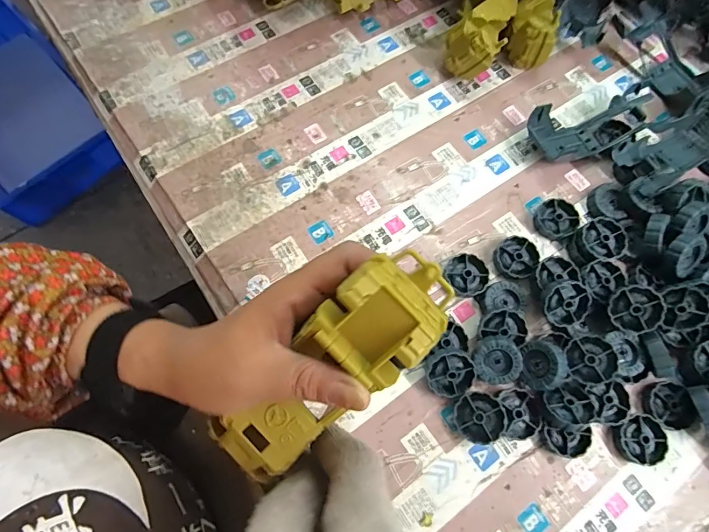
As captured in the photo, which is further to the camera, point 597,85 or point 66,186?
point 66,186

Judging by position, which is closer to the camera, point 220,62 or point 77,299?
point 77,299

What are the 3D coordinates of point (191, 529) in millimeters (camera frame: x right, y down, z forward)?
(-105, 169, 265)

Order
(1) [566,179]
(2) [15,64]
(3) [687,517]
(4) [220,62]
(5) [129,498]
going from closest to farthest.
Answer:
(5) [129,498] → (3) [687,517] → (1) [566,179] → (4) [220,62] → (2) [15,64]

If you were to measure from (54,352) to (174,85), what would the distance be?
316 mm

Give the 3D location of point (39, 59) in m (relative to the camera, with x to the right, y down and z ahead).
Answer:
(-1.025, -0.672, 1.340)

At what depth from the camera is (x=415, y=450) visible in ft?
1.091

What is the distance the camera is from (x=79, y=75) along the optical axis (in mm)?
452

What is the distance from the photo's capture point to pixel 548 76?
458mm

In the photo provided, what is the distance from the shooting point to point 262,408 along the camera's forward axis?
0.791 feet

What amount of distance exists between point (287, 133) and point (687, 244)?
38.0 cm

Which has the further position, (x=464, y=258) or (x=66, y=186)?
(x=66, y=186)

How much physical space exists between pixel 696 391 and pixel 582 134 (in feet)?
0.852

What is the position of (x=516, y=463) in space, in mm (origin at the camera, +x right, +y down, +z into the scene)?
(131, 160, 334)

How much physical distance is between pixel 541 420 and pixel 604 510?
0.085 meters

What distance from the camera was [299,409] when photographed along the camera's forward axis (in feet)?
0.798

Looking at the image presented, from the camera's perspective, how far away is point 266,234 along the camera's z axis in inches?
15.17

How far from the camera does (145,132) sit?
426 mm

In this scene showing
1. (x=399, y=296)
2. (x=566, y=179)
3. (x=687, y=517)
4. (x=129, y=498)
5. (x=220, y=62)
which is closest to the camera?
(x=399, y=296)

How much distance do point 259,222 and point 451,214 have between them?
0.606ft

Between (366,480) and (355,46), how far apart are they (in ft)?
1.460

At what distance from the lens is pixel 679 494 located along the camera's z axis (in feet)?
1.101

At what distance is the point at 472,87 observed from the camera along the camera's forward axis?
1.492 ft
